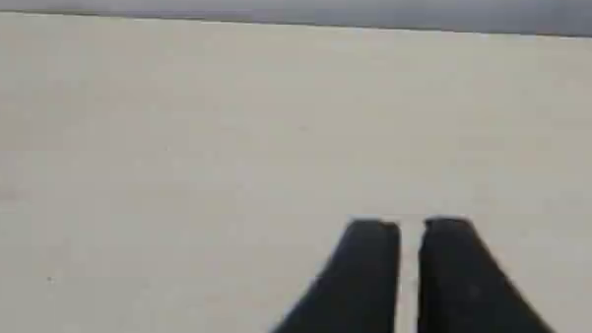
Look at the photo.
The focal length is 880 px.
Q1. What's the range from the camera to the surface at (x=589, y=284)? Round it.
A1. 0.43 meters.

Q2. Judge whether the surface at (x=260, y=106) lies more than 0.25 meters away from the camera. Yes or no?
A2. Yes.

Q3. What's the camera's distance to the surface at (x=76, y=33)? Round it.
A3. 0.67 meters.

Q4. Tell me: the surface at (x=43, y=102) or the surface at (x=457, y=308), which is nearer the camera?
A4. The surface at (x=457, y=308).

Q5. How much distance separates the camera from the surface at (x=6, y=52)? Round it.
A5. 0.64 meters.

